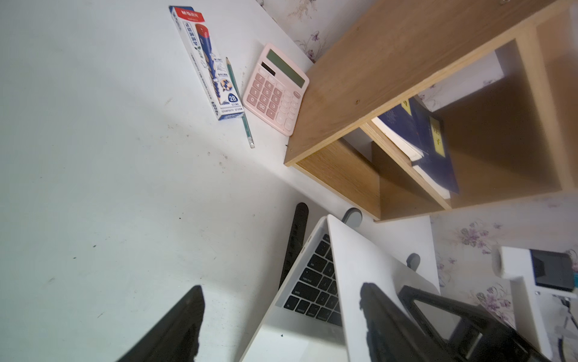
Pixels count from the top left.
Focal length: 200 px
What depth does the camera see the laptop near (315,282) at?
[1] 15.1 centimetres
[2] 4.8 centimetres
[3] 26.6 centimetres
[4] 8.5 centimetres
3
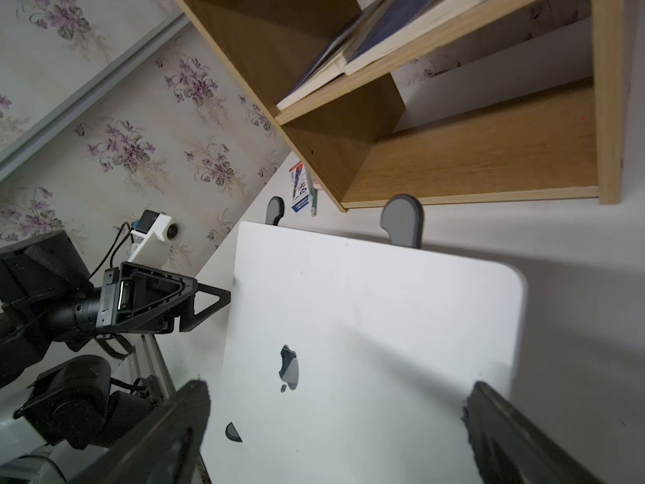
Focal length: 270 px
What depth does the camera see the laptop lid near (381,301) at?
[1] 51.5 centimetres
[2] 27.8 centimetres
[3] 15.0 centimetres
3
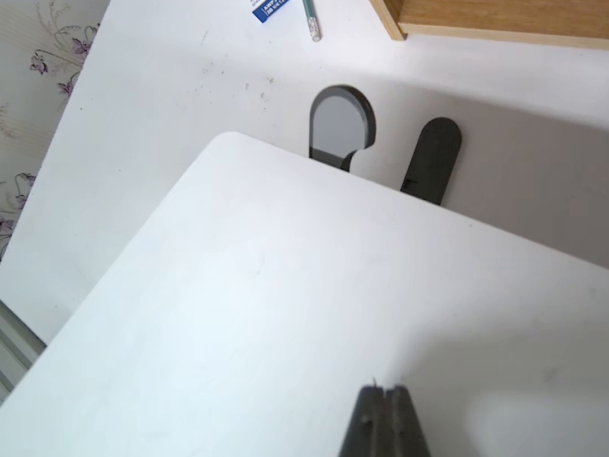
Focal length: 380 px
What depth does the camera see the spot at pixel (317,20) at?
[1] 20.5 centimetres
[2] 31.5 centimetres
2
